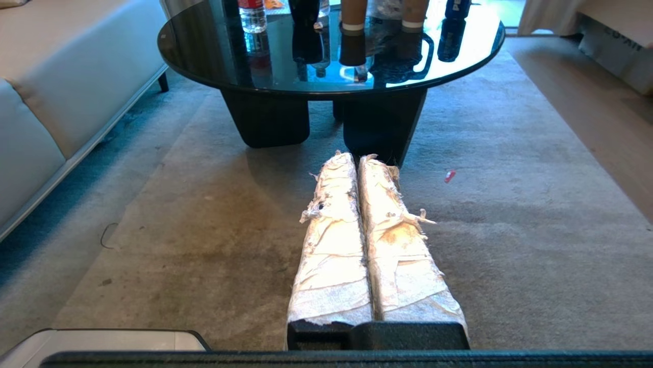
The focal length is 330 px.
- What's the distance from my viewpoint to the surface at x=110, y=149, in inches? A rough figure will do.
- 49 inches
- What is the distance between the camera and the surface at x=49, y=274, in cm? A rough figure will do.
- 85 centimetres
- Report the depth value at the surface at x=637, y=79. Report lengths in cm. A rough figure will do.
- 148 centimetres
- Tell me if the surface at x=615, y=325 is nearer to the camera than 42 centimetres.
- no
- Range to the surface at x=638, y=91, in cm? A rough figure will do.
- 148 centimetres
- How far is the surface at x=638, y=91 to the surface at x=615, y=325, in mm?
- 1310 millimetres
